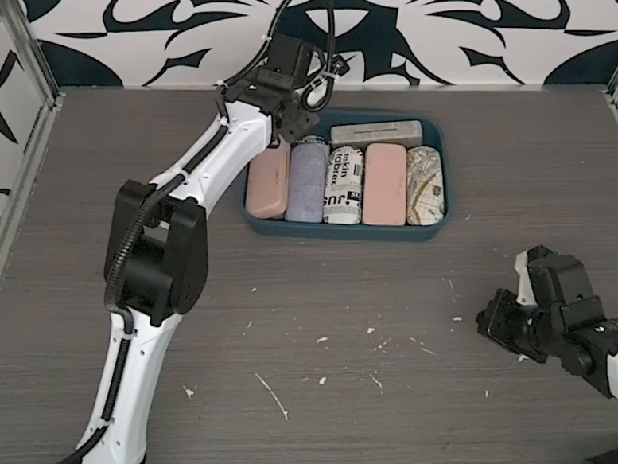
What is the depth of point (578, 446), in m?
0.818
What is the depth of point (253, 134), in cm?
71.2
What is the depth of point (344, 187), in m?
1.001
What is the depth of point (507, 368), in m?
0.881
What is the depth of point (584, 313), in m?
0.689
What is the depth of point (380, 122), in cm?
108.9
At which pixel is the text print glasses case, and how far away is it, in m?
(342, 194), 0.988 m
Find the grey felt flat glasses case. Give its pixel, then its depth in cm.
(410, 131), 105.2 cm
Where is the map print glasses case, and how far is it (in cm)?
(425, 193), 99.0 cm
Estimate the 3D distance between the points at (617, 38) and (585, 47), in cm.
5.9
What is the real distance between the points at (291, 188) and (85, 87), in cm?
54.6
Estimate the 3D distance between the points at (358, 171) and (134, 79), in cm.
54.5
